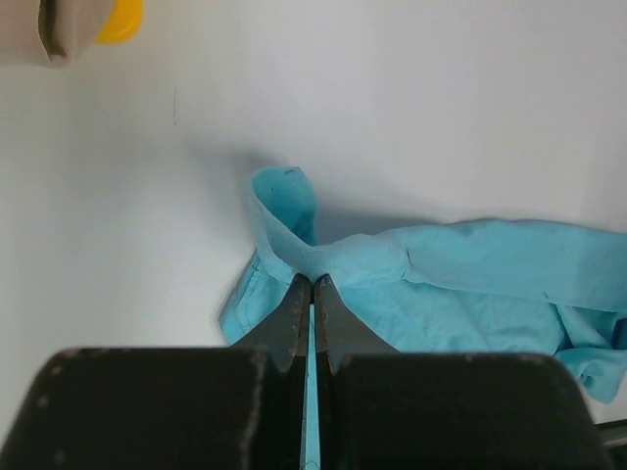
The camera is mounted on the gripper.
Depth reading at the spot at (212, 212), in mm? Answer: 284 mm
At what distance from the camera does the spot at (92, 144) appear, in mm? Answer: 250 mm
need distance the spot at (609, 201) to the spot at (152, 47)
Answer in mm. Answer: 490 mm
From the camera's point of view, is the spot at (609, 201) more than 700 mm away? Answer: no
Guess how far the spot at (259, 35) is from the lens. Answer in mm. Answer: 271 mm
